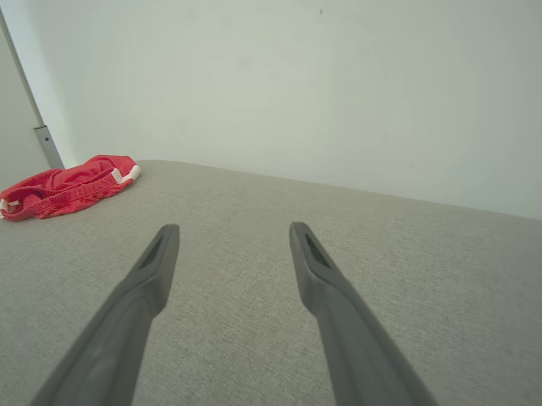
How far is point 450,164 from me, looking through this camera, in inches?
Around 19.9 in.

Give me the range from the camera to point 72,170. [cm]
I'd say 45.7 cm.

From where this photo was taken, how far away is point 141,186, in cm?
I'd say 43.6 cm.

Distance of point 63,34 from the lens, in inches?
The camera is 30.3 in from point 63,34.

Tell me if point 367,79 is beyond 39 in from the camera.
no

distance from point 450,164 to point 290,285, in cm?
Roughly 41.9 cm.

